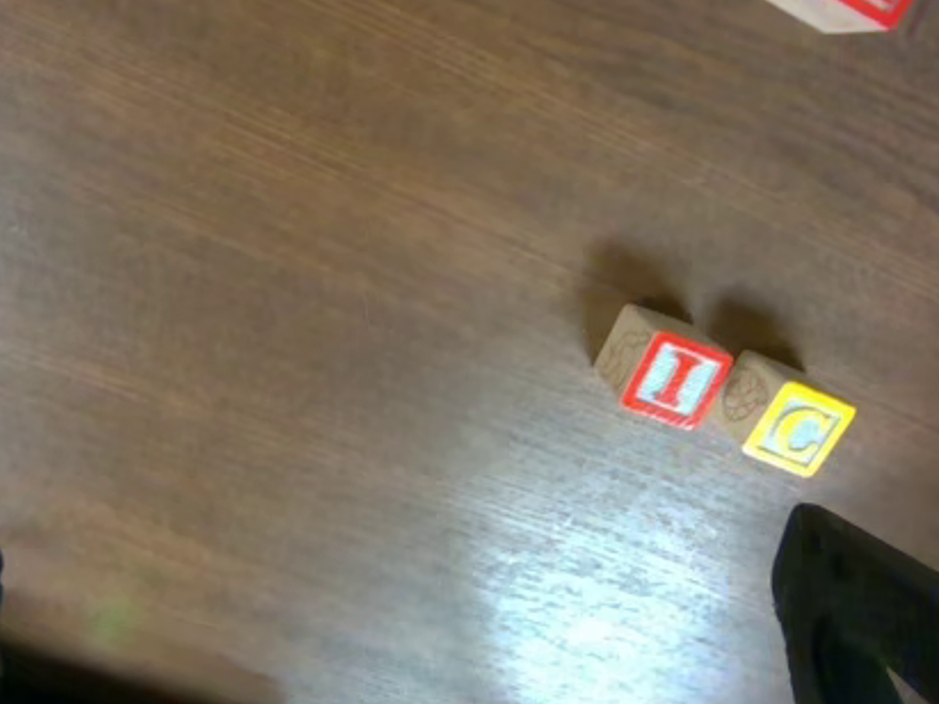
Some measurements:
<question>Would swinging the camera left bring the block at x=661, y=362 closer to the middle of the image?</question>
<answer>No</answer>
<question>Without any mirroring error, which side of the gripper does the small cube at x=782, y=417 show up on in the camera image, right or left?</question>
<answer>Right</answer>
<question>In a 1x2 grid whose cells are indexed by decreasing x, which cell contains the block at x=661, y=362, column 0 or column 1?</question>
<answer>Column 0</answer>
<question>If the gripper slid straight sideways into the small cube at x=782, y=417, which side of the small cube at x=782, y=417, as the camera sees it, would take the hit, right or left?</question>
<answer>Left</answer>
